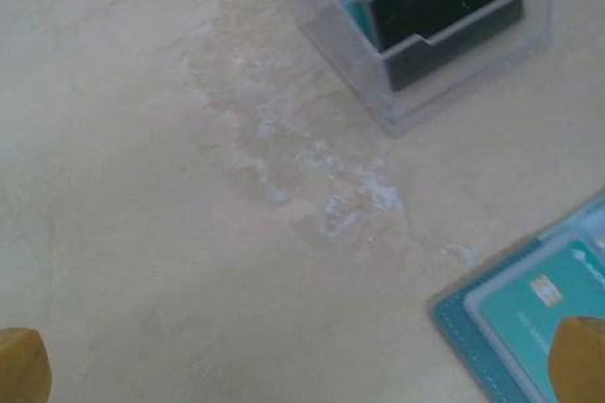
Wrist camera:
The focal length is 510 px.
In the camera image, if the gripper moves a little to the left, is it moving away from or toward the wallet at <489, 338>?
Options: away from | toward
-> away from
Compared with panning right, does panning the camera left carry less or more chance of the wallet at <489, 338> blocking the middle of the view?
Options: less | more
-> less
